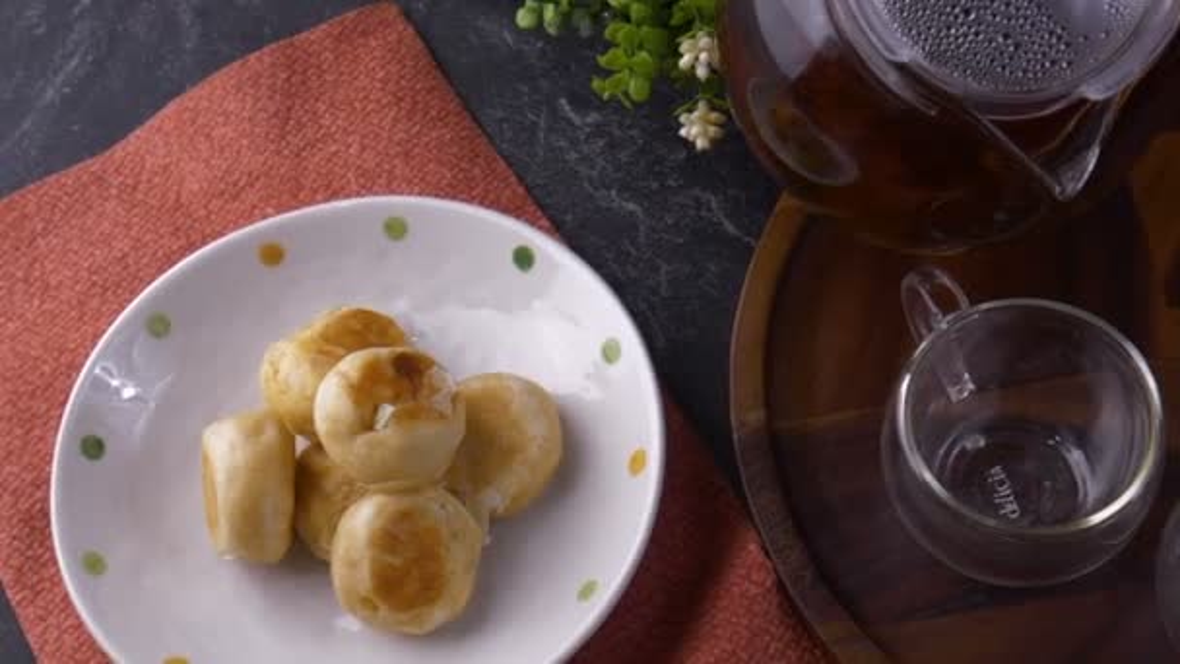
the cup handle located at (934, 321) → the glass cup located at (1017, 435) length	47 millimeters.
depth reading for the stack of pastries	685 millimeters.
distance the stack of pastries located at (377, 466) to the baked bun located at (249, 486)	44 millimeters.
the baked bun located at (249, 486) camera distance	699 millimeters.
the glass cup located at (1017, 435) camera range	727 millimeters.
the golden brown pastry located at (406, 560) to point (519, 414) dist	65 millimeters.
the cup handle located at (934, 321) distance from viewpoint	722 millimeters.
